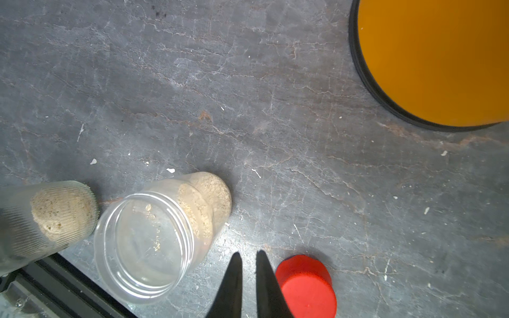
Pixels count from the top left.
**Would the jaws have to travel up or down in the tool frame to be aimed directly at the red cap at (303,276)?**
down

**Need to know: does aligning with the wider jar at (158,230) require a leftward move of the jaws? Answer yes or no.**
yes

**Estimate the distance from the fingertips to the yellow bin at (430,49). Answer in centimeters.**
27.8 cm

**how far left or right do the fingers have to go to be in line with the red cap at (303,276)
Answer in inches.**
right: 2.3 in

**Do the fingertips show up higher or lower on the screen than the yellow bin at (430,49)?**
lower

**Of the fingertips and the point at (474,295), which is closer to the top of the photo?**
the fingertips

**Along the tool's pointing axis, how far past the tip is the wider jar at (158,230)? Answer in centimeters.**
2.3 cm

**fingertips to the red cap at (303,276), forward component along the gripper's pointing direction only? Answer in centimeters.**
5.9 cm

